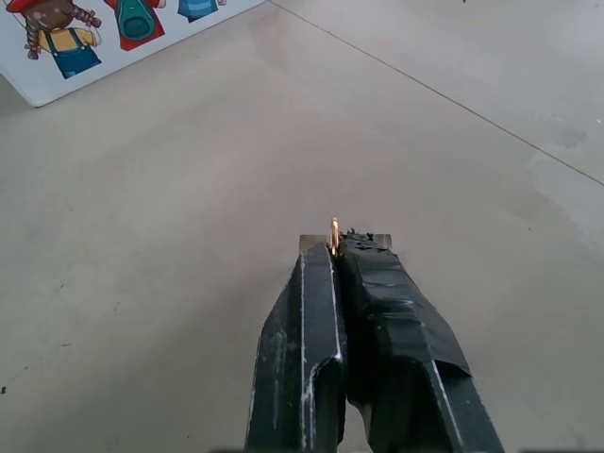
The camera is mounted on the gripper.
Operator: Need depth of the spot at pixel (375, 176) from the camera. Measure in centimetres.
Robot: It's 16.0 centimeters away.
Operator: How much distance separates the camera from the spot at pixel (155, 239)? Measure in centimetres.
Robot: Its depth is about 14.5 centimeters.
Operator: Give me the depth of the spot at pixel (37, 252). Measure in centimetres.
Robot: Maybe 14.4 centimeters.
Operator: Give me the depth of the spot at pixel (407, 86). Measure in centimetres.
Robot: Its depth is about 19.5 centimeters.
